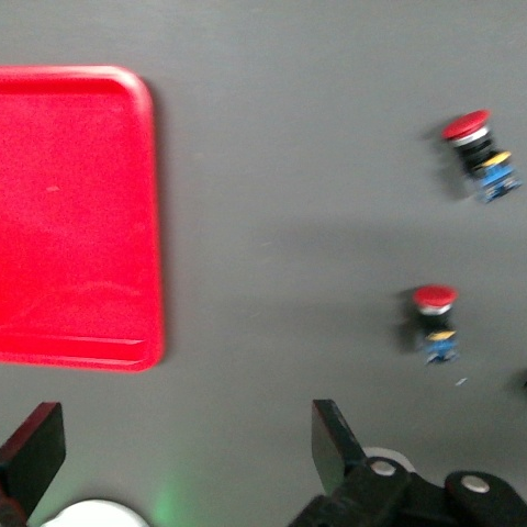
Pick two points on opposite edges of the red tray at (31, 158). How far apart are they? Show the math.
Physical size ≈ 33.3 cm
Edge pixels: (20, 67), (34, 363)
Apparent size = sqrt((34 - 20)^2 + (363 - 67)^2) = 296 px
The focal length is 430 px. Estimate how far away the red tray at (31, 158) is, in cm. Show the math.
Depth = focal length * physical size / apparent size = 430 * 33.3 / 296 = 48.4 cm
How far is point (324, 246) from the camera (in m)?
0.46
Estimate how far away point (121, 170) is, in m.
0.45
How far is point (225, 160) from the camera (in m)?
0.44
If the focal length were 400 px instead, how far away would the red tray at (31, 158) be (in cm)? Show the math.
Depth = focal length * physical size / apparent size = 400 * 33.3 / 296 = 45.0 cm
